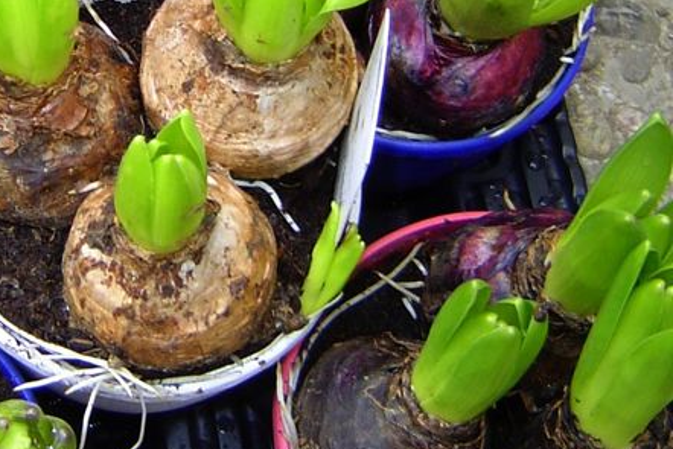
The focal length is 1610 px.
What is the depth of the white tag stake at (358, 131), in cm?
41.4
